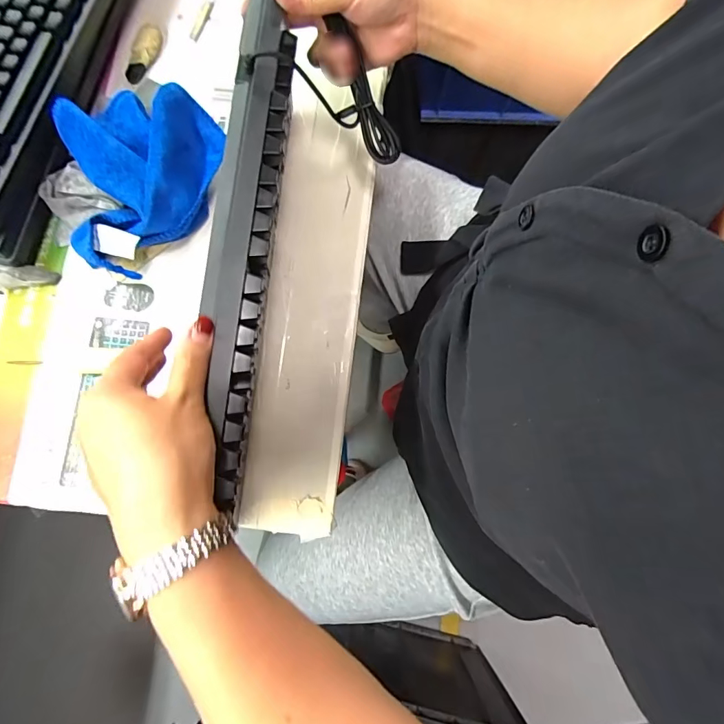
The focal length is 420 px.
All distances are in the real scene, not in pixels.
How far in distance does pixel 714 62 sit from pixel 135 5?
552 millimetres

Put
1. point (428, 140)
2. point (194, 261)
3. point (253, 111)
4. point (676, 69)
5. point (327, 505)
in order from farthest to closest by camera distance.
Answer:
1. point (428, 140)
2. point (194, 261)
3. point (327, 505)
4. point (253, 111)
5. point (676, 69)

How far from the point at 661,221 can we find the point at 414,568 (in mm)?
439

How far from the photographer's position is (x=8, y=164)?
0.380 metres

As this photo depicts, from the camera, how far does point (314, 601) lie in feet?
1.719

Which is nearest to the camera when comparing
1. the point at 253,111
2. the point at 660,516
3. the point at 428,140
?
the point at 660,516

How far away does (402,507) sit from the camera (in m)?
0.501

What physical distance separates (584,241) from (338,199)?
0.324m

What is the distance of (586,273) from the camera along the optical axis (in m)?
0.172

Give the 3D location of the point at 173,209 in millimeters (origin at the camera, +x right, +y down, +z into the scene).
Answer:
(-180, -145, 399)

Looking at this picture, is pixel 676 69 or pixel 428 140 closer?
pixel 676 69

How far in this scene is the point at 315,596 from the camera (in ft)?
1.713

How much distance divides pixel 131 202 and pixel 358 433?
82.1 centimetres

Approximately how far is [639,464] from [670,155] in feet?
0.373

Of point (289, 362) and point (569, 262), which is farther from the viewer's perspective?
point (289, 362)

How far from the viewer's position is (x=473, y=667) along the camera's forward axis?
2.872ft

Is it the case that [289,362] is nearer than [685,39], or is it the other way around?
[685,39]

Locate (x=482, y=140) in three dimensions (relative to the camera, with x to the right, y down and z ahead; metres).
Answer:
(0.246, -0.455, 0.858)

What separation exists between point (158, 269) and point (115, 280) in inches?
1.75

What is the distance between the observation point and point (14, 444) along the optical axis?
1.336 ft

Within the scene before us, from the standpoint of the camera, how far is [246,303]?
0.295 metres

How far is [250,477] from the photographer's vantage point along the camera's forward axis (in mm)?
390

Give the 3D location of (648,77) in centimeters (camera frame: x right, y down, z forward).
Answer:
(13.1, -13.0, 19.1)
